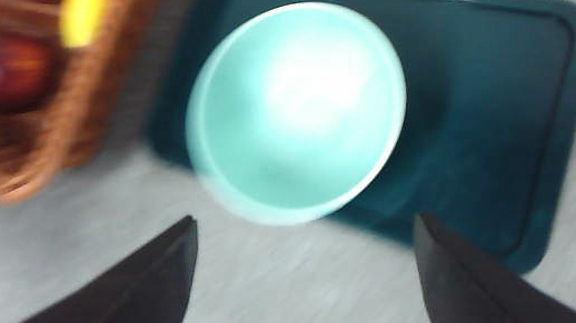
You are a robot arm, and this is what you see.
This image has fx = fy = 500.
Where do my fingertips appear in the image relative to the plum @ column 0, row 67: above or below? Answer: The fingertips appear below the plum @ column 0, row 67 in the image.
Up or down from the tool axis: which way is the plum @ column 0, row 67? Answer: In the end effector's frame, the vertical direction toward the plum @ column 0, row 67 is down.
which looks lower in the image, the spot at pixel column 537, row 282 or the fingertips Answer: The spot at pixel column 537, row 282 is lower in the image.
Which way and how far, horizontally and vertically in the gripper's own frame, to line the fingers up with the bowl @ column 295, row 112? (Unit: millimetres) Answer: To line the gripper up with the bowl @ column 295, row 112 in its own frame, it should move 6 millimetres left and 49 millimetres down.
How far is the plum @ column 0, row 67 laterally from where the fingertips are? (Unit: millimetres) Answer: 209 millimetres left to line up with the plum @ column 0, row 67.
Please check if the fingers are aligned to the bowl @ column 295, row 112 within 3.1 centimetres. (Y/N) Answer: N
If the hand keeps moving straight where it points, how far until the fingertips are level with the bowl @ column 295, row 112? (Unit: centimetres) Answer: Close to 20.5 centimetres.
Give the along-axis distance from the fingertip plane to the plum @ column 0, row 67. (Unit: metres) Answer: About 0.230 metres.
